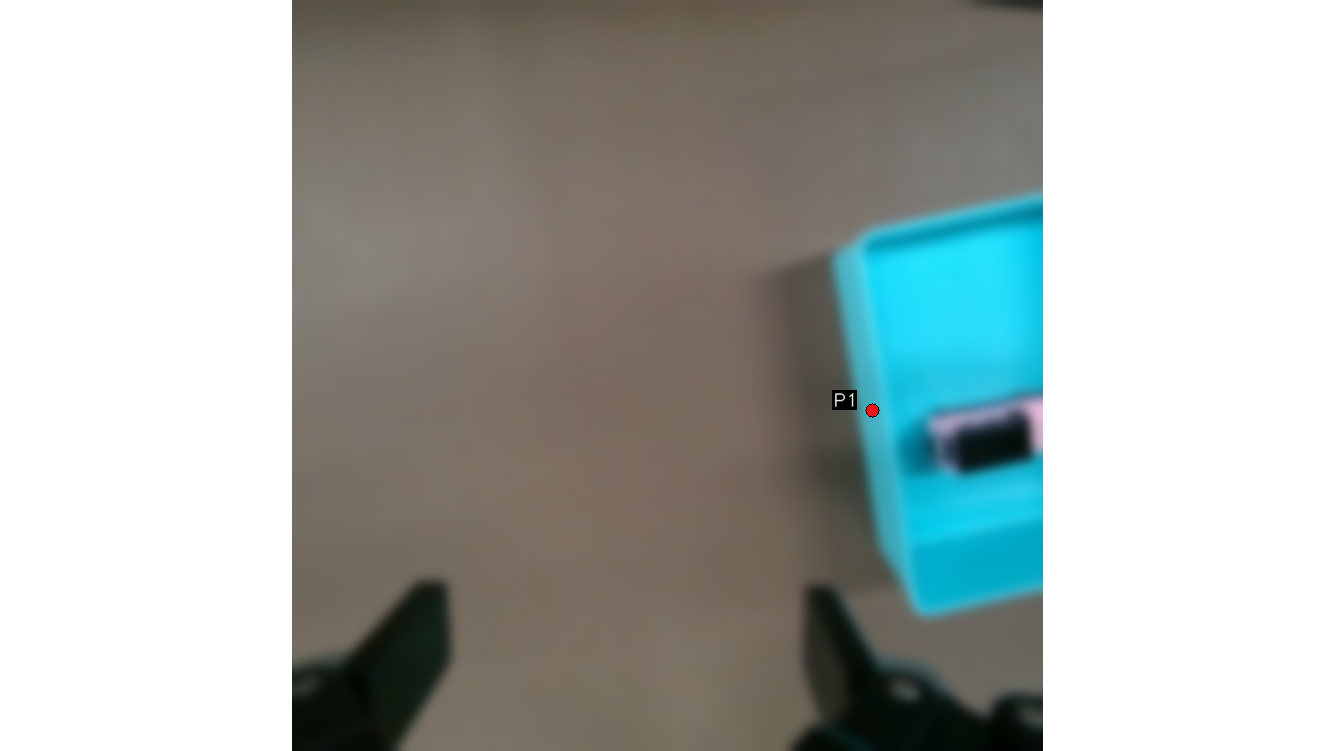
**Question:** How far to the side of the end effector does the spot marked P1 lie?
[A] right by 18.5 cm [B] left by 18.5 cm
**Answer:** A

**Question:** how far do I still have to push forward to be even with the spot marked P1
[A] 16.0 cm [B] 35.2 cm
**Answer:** B

